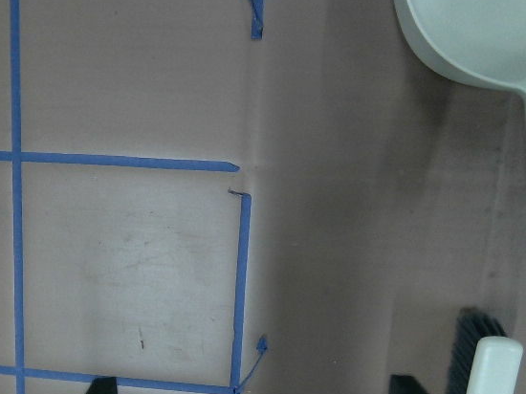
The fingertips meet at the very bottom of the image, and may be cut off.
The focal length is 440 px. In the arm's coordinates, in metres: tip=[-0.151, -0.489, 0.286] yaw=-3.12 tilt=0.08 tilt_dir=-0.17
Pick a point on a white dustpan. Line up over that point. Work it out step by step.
White dustpan: pixel (470, 37)
Going straight down, the gripper lands at: (260, 254)
Error right in the image ≈ 0.194 m
Error up in the image ≈ 0.200 m
Image right, in the arm's axes = (cos(yaw), sin(yaw)) = (cos(-3.12), sin(-3.12)) = (-1.000, -0.022)
Image up, in the arm's axes = (-sin(yaw), cos(yaw)) = (0.022, -1.000)
Move = error right * image right + error up * image up = 0.194 * (-1.000, -0.022) + 0.200 * (0.022, -1.000) = (-0.190, -0.204) m
Target = tip + move = (-0.151, -0.489) + (-0.190, -0.204) = (-0.341, -0.693) m
Length of the move = sqrt((-0.190)^2 + (-0.204)^2) = 0.279 m
Lined up to begin with (within 0.02 m)? 0.279 >= 0.02, so no
